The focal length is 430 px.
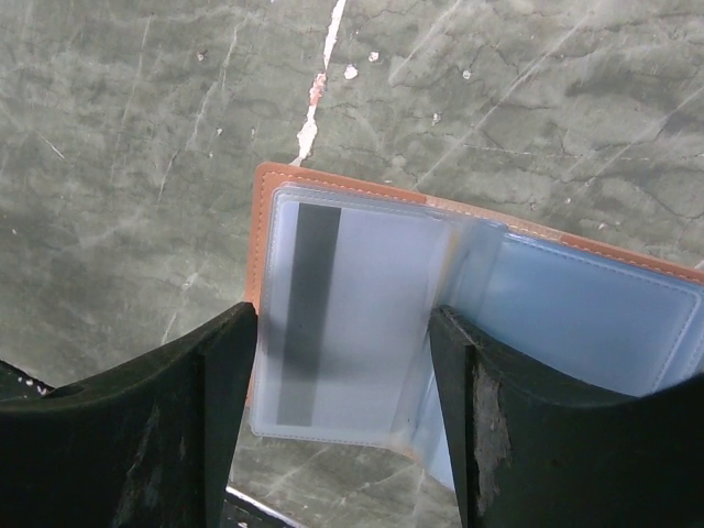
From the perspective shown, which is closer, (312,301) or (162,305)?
(312,301)

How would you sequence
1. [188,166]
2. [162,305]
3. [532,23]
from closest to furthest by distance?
1. [532,23]
2. [188,166]
3. [162,305]

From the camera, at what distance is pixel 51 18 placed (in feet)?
0.519

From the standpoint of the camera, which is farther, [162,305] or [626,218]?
[162,305]

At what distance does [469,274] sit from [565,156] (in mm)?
46

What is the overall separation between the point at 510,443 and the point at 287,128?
0.385 ft

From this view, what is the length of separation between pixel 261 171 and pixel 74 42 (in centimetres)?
8.6

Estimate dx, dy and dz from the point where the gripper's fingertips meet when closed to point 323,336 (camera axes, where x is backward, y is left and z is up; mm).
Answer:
(-5, 10, -10)

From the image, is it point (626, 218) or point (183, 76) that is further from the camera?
point (183, 76)

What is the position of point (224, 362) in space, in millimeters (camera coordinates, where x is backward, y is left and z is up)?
(-115, 36, -27)

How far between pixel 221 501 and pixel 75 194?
0.141m

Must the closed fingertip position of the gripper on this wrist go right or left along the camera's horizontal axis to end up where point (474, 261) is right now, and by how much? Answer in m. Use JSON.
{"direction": "right", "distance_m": 0.040}

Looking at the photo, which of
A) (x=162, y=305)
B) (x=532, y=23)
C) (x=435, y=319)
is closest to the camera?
(x=532, y=23)

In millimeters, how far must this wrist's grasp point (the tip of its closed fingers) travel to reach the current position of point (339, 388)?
35

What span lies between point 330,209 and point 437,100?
47 mm

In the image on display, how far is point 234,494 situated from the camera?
213 millimetres

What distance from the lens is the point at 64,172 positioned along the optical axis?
0.586 feet

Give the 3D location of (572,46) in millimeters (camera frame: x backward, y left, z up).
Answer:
(-118, -59, 59)

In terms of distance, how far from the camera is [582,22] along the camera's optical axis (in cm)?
11.6

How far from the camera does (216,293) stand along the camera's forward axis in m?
0.177

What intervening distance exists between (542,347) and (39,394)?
0.251 m

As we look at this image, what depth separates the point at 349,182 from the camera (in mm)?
146

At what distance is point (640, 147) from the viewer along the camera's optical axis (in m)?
0.121

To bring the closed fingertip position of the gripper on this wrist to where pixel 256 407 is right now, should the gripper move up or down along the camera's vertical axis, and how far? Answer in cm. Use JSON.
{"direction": "down", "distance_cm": 4.2}

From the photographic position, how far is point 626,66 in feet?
0.382

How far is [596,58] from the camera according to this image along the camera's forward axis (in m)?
0.118

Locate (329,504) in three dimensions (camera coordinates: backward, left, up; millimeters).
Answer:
(-198, 14, -112)
